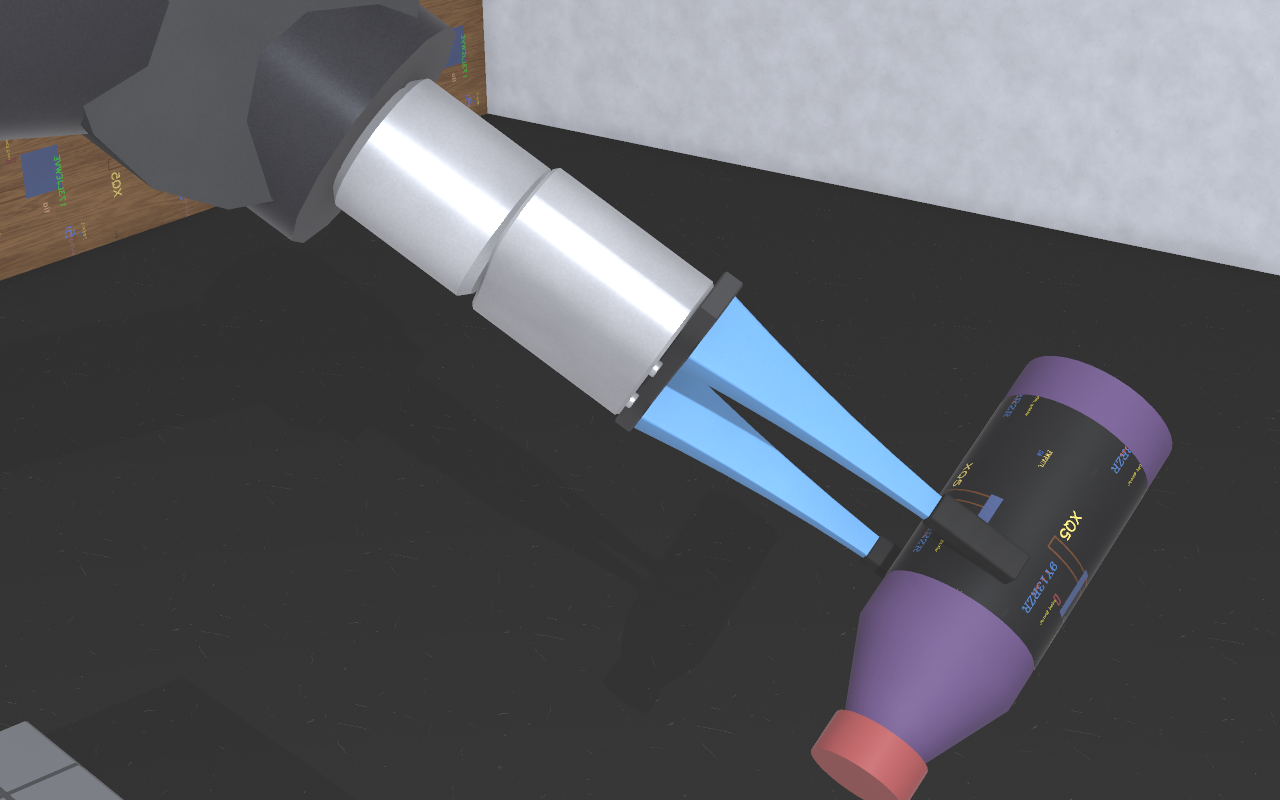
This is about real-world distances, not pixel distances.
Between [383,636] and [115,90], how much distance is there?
1.812 metres

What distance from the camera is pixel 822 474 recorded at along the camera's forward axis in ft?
8.782

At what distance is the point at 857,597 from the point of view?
237.8 centimetres

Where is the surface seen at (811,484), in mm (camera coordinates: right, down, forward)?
(51, 25, 622)

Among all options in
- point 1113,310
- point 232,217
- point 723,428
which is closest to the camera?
point 723,428

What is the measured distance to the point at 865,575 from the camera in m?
2.426

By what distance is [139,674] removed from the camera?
2245mm

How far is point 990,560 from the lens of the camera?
56.3cm

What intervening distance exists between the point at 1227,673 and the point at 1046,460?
1.730 metres

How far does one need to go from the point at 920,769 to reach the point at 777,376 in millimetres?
115

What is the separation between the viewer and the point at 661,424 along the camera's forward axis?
617 millimetres

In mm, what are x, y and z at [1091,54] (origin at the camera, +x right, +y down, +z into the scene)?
(740, -567, 3400)

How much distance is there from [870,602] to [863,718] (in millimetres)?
36

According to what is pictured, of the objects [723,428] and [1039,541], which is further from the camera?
[723,428]

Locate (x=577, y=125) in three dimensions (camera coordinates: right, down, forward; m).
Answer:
(-0.125, -0.547, 4.130)

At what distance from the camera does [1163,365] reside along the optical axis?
299.2 centimetres

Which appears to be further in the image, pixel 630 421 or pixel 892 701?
pixel 630 421

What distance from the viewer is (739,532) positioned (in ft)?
8.304

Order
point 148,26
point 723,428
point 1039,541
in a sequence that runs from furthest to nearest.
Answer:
point 723,428, point 1039,541, point 148,26

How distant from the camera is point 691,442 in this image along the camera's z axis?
2.026 ft

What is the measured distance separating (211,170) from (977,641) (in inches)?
9.62

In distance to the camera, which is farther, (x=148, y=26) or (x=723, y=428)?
(x=723, y=428)

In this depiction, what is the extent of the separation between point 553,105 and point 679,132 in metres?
0.313
